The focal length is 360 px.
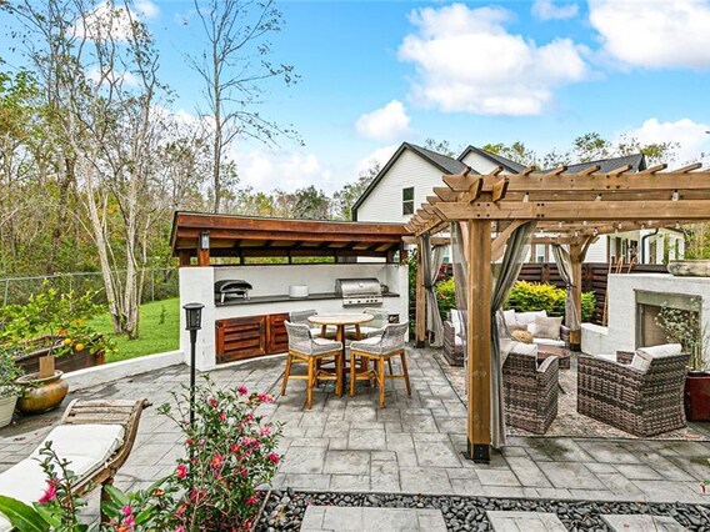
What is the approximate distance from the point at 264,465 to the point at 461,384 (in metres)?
3.59

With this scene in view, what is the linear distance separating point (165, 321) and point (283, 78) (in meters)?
7.74

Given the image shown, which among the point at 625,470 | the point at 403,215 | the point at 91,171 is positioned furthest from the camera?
the point at 403,215

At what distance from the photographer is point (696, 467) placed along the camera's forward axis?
2.98m

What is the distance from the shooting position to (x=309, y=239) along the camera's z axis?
267 inches

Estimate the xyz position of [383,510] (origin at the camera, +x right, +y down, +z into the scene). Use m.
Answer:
(0.19, 1.67, 2.44)

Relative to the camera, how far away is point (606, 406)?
3791mm

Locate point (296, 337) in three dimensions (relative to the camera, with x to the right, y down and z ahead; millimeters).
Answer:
(-743, 915, 4532)

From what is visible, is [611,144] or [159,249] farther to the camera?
[611,144]

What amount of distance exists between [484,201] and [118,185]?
8842mm

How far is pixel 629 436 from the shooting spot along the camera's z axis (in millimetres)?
3538

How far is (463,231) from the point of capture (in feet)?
11.5

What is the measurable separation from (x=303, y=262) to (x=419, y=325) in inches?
112

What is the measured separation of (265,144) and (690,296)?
10171 millimetres

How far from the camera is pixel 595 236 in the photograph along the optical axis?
6.64 meters

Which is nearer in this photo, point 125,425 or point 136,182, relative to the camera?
point 125,425

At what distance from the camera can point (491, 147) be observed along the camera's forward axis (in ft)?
74.6

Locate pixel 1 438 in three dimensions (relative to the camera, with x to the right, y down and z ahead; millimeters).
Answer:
(-3534, 1732, 3520)

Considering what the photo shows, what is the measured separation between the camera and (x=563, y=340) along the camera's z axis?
20.4 ft

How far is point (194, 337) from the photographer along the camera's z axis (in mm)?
2678

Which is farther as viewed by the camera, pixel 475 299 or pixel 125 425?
pixel 475 299

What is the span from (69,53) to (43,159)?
4736 mm

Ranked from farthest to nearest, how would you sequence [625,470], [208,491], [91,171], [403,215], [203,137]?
1. [403,215]
2. [203,137]
3. [91,171]
4. [625,470]
5. [208,491]
